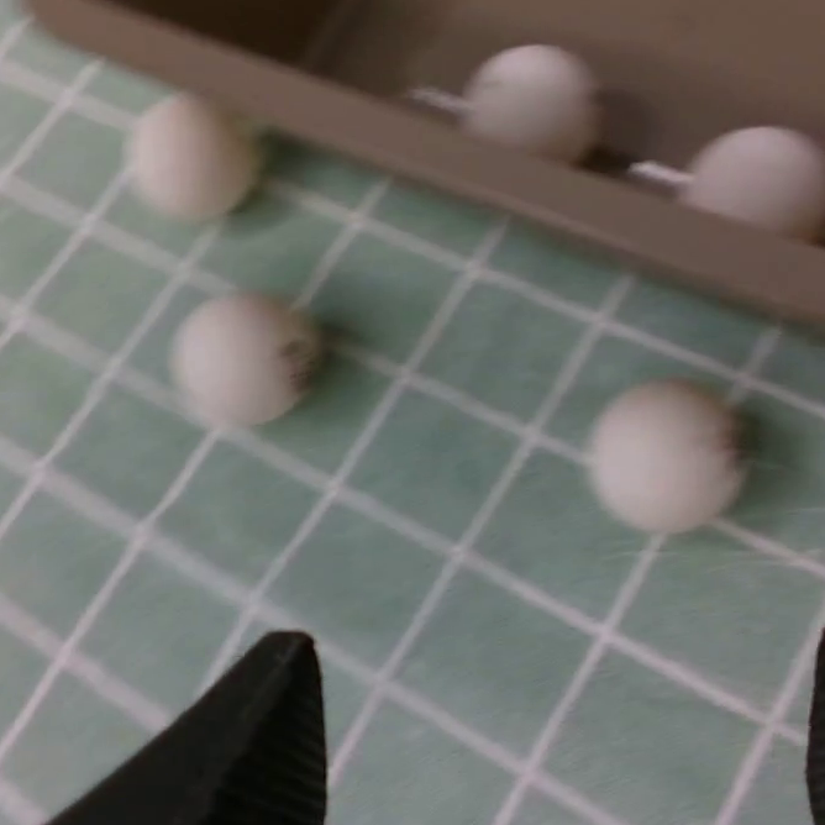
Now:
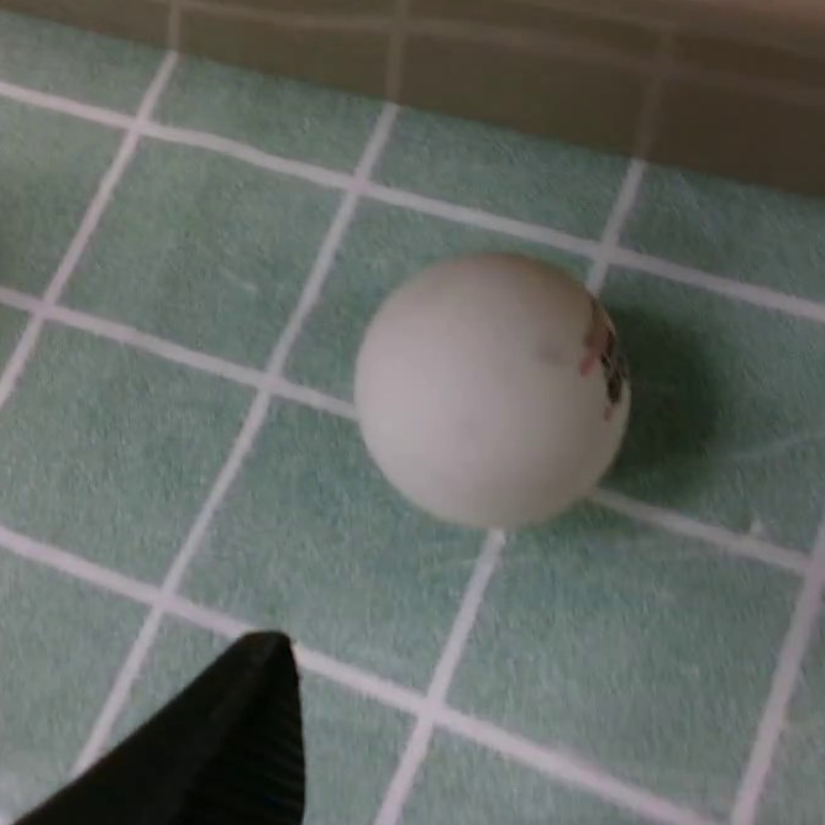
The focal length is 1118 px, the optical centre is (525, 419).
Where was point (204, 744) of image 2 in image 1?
on the gripper
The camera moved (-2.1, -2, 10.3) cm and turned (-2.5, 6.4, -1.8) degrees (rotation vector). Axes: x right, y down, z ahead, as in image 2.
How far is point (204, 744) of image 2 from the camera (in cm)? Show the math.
Match in image 1: it moves with the camera, so can't triangulate
Depth: about 9.1 cm
